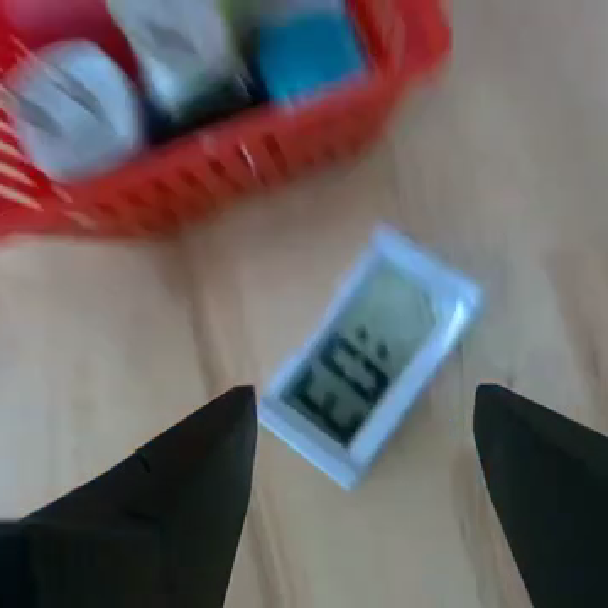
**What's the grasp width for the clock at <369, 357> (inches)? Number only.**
1.2

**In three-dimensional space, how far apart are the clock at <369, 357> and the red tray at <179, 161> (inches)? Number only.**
2.5

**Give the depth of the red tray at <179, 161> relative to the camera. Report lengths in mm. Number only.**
107

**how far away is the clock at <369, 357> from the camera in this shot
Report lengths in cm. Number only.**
13.7

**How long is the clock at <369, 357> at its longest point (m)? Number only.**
0.059

